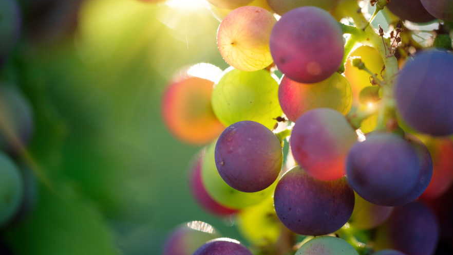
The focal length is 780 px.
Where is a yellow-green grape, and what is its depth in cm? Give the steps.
Position in the image: (225, 189)
Edges: (202, 167), (255, 204)
Size in the image = √((255 − 202)² + (204 − 167)²) = 65 px
Real size ≈ 1.3 cm
Distance = focal length × real size ÷ size in the image = 780 × 1.3 ÷ 65 = 15.6 cm
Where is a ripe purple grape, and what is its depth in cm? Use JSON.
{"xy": [437, 93], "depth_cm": 12.0}
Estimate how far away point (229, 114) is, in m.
0.155
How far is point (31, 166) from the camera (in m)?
0.208
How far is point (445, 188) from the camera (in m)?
0.174
